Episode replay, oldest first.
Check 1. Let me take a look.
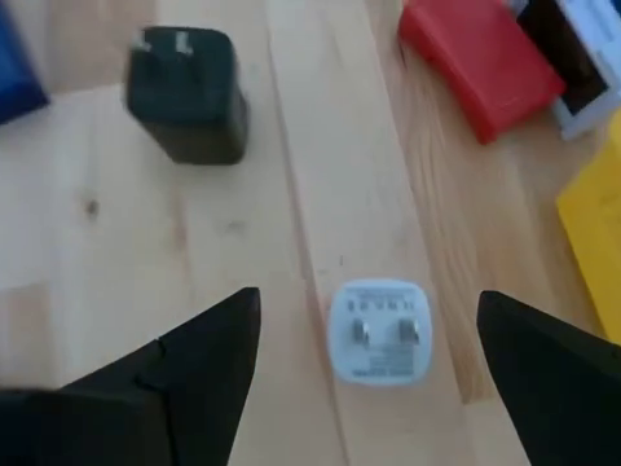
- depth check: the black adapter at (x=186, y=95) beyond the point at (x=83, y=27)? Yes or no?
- No
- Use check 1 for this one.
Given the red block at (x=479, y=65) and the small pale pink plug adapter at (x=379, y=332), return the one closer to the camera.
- The small pale pink plug adapter
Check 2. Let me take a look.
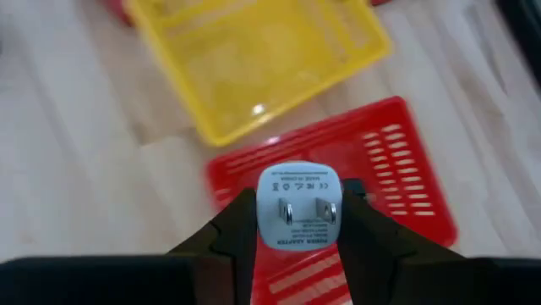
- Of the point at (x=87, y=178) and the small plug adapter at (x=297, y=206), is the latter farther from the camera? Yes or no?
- No
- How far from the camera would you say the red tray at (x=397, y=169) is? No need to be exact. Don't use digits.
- Two hundred nineteen millimetres
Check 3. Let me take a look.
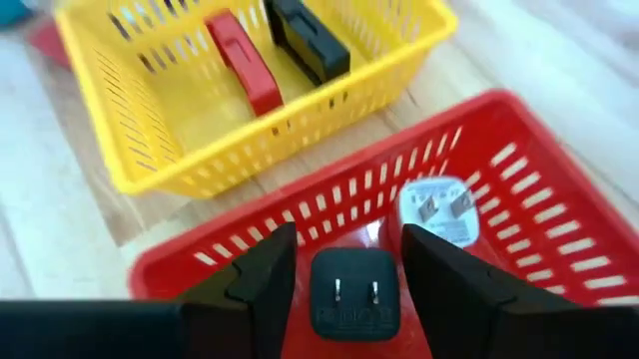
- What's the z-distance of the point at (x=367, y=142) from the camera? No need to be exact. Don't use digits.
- One hundred eighty-three millimetres
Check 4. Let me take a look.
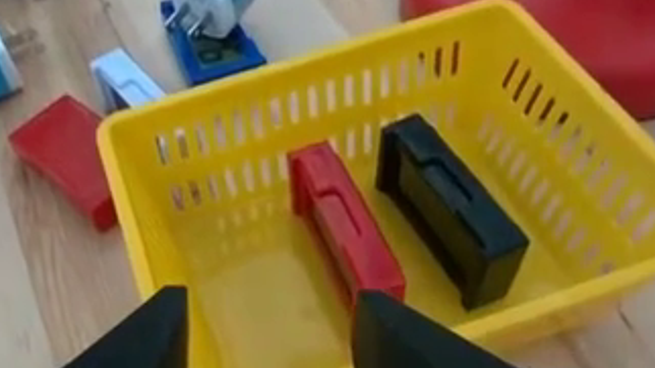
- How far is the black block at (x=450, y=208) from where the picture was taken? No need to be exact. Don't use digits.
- Two hundred twenty-one millimetres
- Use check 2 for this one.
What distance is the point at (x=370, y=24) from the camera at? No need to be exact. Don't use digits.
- Two hundred three millimetres
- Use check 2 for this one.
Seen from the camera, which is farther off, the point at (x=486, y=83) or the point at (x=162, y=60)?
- The point at (x=486, y=83)
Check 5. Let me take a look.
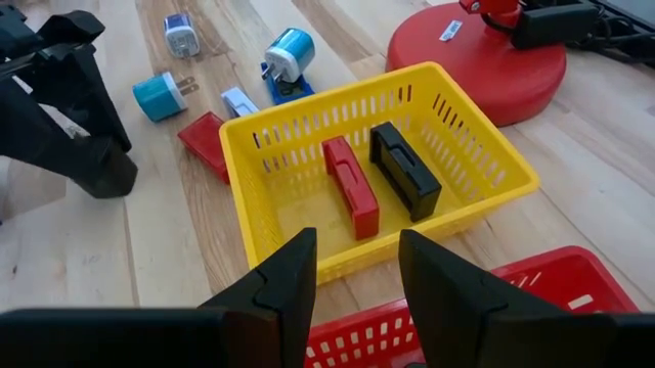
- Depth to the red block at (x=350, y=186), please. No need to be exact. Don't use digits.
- Two hundred three millimetres
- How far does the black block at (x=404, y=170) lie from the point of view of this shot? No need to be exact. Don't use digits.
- Two hundred eight millimetres
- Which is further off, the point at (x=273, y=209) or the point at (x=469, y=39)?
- The point at (x=469, y=39)
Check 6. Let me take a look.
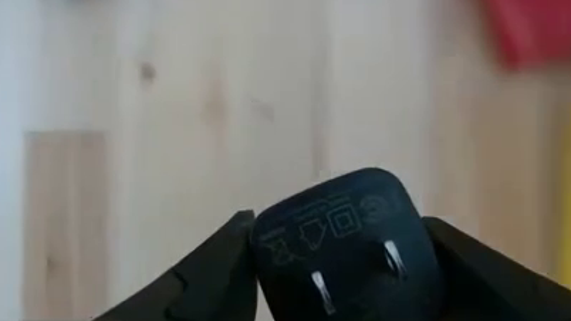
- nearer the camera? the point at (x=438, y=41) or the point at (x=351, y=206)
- The point at (x=351, y=206)
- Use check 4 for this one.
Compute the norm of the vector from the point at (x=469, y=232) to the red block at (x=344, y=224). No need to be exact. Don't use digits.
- Thirty-eight millimetres
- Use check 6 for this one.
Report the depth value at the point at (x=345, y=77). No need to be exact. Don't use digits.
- One hundred ninety-five millimetres
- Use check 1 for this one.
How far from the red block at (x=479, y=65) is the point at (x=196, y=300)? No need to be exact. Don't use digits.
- One hundred thirty-seven millimetres
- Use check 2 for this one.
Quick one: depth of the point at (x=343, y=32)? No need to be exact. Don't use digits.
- Two hundred twenty-two millimetres
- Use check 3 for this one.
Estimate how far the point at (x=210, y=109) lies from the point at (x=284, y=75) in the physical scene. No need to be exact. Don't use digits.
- Forty-nine millimetres
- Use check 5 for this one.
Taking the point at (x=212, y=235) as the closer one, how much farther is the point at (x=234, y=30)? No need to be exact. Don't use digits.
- One hundred forty-three millimetres
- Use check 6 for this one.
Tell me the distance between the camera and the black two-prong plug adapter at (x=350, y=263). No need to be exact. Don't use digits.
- Eighty-four millimetres
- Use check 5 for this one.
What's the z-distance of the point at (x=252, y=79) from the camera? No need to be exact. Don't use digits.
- Three hundred twenty-three millimetres
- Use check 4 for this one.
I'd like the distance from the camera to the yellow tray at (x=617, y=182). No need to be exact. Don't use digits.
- Two hundred nineteen millimetres
